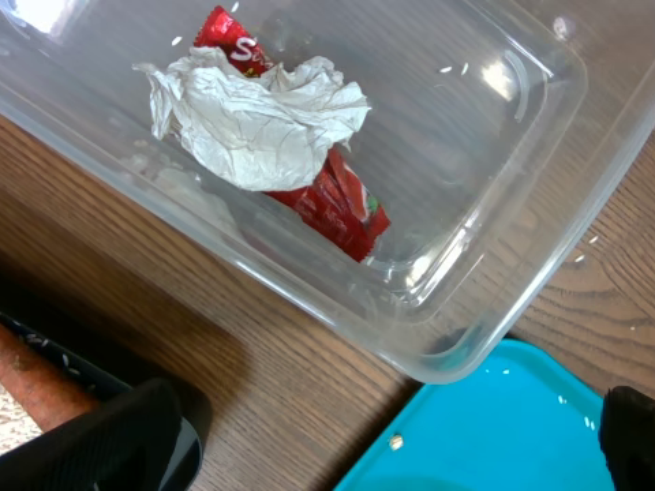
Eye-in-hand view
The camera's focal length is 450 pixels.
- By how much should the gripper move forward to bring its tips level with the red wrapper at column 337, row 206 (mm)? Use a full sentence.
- The gripper's remaining advance to be level with the red wrapper at column 337, row 206 is 142 mm.
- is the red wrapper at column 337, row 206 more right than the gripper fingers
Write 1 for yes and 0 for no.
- 0
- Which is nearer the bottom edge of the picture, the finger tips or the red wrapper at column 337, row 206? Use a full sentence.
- The finger tips are closer to the bottom edge than the red wrapper at column 337, row 206.
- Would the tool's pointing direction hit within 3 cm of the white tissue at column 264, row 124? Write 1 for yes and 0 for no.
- 0
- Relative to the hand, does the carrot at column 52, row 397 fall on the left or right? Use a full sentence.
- To reach the carrot at column 52, row 397, the hand has to go left.
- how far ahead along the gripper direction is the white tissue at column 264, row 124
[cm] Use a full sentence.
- Projected onto the approach axis, the distance from the fingertips to the white tissue at column 264, row 124 comes to 13.2 cm.
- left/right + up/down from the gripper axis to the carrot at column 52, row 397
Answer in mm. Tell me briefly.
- The gripper should go 175 mm left and 97 mm down.
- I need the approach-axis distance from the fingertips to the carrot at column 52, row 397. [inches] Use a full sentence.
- For the fingertips to be even with the carrot at column 52, row 397, the arm must advance 3.9 in.
